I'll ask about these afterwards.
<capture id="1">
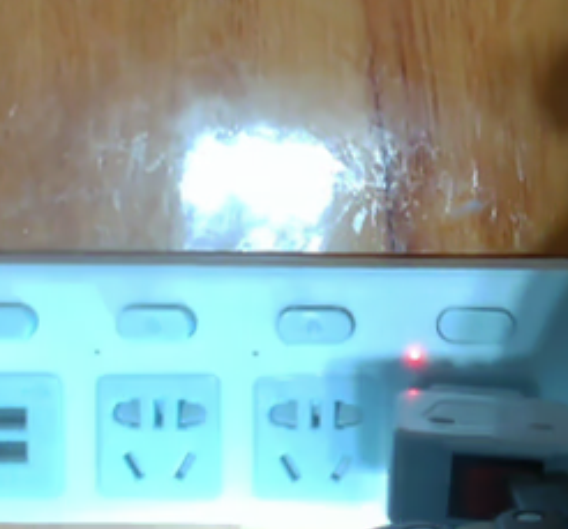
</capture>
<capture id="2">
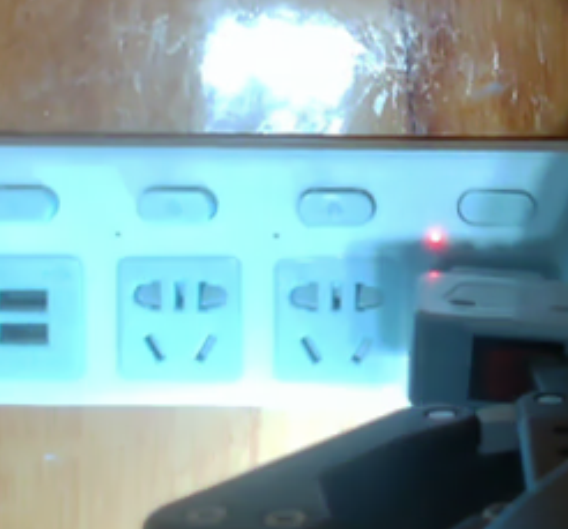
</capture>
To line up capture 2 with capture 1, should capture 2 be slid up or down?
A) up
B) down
B)
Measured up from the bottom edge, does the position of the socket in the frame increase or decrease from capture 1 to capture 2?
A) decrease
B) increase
B)
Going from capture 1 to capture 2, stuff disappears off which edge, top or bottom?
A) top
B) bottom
A)
